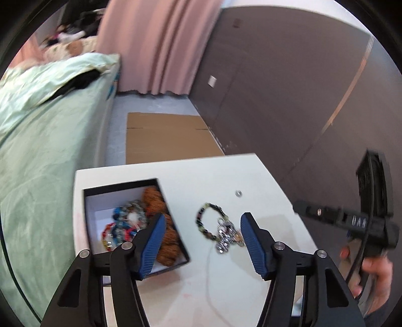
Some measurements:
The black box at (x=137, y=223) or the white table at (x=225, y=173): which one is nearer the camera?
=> The black box
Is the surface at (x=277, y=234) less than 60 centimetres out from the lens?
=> Yes
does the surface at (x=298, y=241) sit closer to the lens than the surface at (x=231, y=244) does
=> No
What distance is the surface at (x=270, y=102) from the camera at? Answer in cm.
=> Approx. 71.8 centimetres
